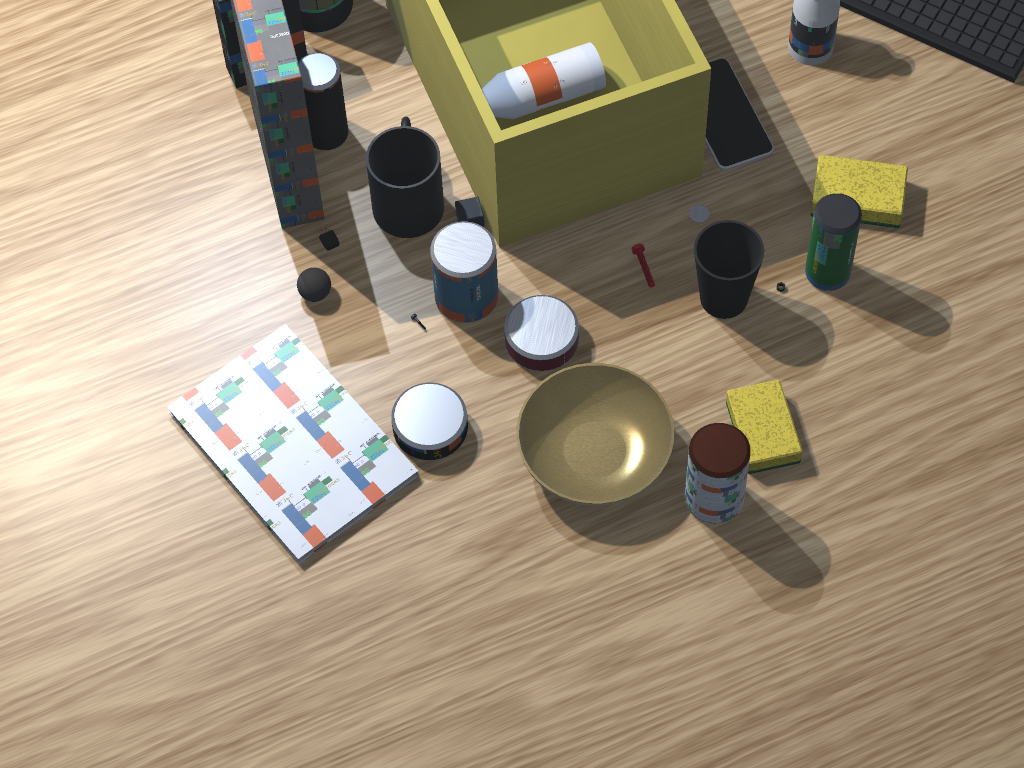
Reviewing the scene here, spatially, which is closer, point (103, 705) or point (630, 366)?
point (103, 705)

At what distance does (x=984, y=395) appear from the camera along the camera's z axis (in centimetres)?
285.2

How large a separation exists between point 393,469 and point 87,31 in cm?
73.1

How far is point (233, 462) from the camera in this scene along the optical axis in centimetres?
281.5

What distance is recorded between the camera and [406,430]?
280.6 cm

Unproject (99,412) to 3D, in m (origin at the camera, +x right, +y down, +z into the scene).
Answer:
(-0.469, 0.032, 2.864)

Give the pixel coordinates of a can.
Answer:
(464, 271)

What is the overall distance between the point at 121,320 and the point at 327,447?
0.302m

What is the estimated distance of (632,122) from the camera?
2837 mm

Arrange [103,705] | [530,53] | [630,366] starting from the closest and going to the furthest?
1. [103,705]
2. [630,366]
3. [530,53]

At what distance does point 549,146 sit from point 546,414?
0.300 m

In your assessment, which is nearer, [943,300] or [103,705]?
[103,705]

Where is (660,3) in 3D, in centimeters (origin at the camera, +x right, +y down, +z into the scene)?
(16.9, -43.2, 286.1)

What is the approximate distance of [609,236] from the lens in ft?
9.716

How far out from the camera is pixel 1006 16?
10.107 ft

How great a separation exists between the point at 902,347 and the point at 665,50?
438 millimetres

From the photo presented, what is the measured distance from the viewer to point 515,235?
116.04 inches

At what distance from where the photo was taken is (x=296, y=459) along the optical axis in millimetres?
2815
